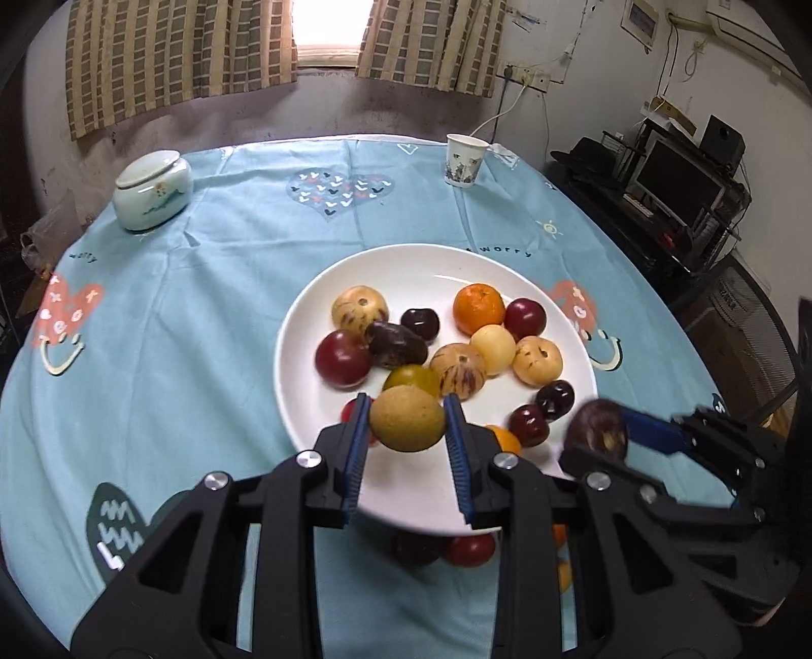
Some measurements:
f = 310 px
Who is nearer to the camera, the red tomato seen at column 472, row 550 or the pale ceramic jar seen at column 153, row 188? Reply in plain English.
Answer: The red tomato sits closer.
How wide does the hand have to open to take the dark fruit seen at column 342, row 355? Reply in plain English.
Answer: 3.9 centimetres wide.
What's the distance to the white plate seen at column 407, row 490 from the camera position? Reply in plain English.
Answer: Maybe 18.1 centimetres.
